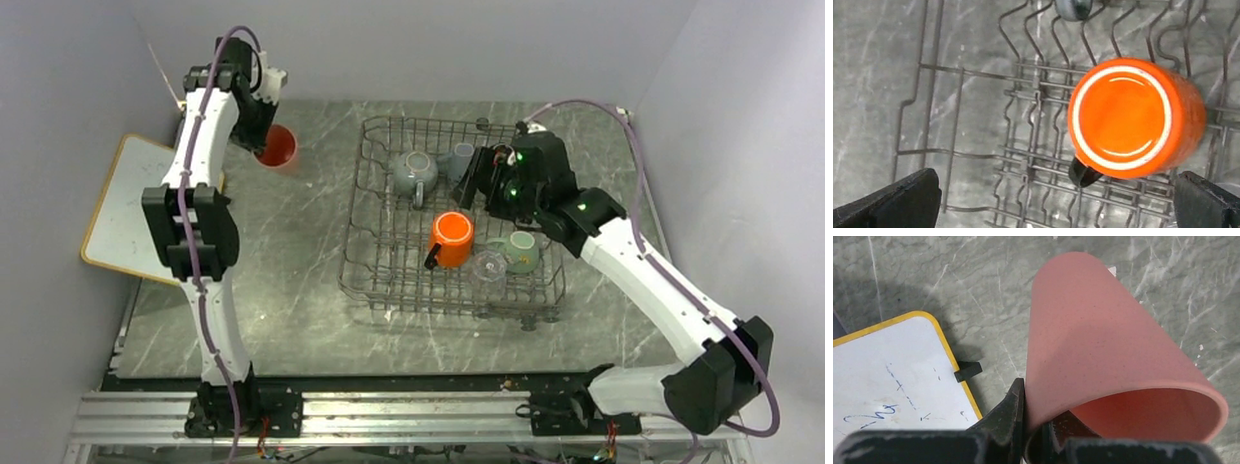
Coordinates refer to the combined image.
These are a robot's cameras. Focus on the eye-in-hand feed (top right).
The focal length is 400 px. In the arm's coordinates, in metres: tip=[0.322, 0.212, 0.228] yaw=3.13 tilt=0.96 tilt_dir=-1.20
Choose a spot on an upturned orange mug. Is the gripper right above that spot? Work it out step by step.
Upturned orange mug: at (1136, 116)
Going straight down, the gripper lands at: (1155, 154)
Error right in the picture: about -0.014 m
Error up in the picture: about 0.024 m
Picture right, in the arm's axes = (cos(yaw), sin(yaw)) = (cos(3.13), sin(3.13)) = (-1.000, 0.012)
Picture up, in the arm's axes = (-sin(yaw), cos(yaw)) = (-0.012, -1.000)
Move = error right * picture right + error up * picture up = -0.014 * (-1.000, 0.012) + 0.024 * (-0.012, -1.000) = (0.014, -0.024) m
Goal = tip + move = (0.322, 0.212) + (0.014, -0.024) = (0.336, 0.188) m
Distance to move = sqrt(0.014^2 + (-0.024)^2) = 0.028 m
Lined up (within 0.02 m)? 0.028 >= 0.02, so no
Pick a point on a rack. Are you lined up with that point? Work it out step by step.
Rack: at (933, 73)
Going straight down, the gripper lands at: (1155, 154)
Error right in the picture: about -0.290 m
Error up in the picture: about 0.079 m
Picture right, in the arm's axes = (cos(yaw), sin(yaw)) = (cos(3.13), sin(3.13)) = (-1.000, 0.012)
Picture up, in the arm's axes = (-sin(yaw), cos(yaw)) = (-0.012, -1.000)
Move = error right * picture right + error up * picture up = -0.290 * (-1.000, 0.012) + 0.079 * (-0.012, -1.000) = (0.289, -0.082) m
Goal = tip + move = (0.322, 0.212) + (0.289, -0.082) = (0.611, 0.130) m
Distance to move = sqrt(0.289^2 + (-0.082)^2) = 0.300 m
Lined up (within 0.02 m)? 0.300 >= 0.02, so no
